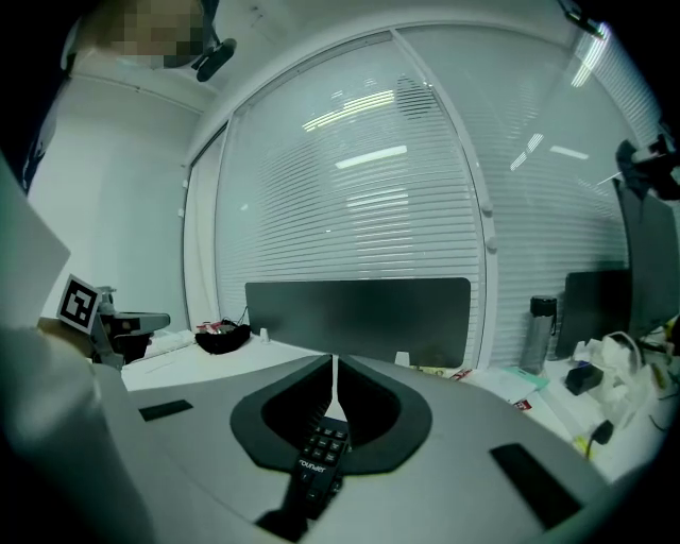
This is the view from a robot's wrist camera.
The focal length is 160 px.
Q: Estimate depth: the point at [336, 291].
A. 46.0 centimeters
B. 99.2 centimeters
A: A. 46.0 centimeters
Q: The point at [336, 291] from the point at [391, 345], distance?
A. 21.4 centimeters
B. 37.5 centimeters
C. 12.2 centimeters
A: A. 21.4 centimeters
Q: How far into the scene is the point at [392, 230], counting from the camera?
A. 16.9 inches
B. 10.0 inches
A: A. 16.9 inches
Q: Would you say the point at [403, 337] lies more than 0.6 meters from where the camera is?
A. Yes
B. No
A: B. No
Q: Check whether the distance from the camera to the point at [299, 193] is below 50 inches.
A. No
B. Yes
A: B. Yes
